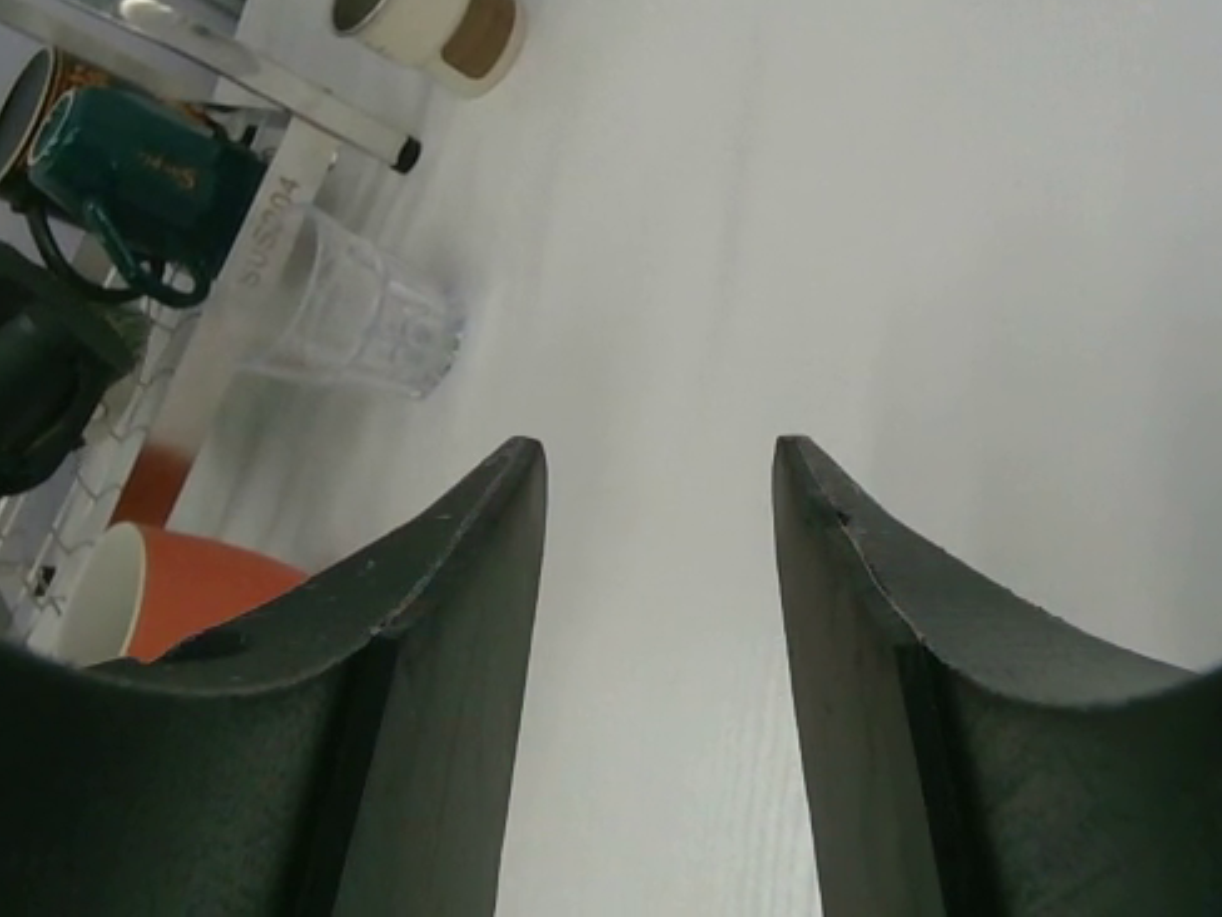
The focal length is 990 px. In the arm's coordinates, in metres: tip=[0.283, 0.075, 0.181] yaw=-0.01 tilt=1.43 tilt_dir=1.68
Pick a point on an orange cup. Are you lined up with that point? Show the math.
Orange cup: at (156, 585)
Where the gripper would land if lowered straight down: (1059, 635)
Offset right in the image ≈ -0.339 m
Offset up in the image ≈ 0.049 m
Image right, in the arm's axes = (cos(yaw), sin(yaw)) = (cos(-0.01), sin(-0.01)) = (1.000, -0.010)
Image up, in the arm's axes = (-sin(yaw), cos(yaw)) = (0.010, 1.000)
Move = offset right * image right + offset up * image up = -0.339 * (1.000, -0.010) + 0.049 * (0.010, 1.000) = (-0.339, 0.052) m
Goal = tip + move = (0.283, 0.075) + (-0.339, 0.052) = (-0.056, 0.127) m
Distance to move = sqrt((-0.339)^2 + 0.052^2) = 0.343 m
Lined up (within 0.02 m)? 0.343 >= 0.02, so no
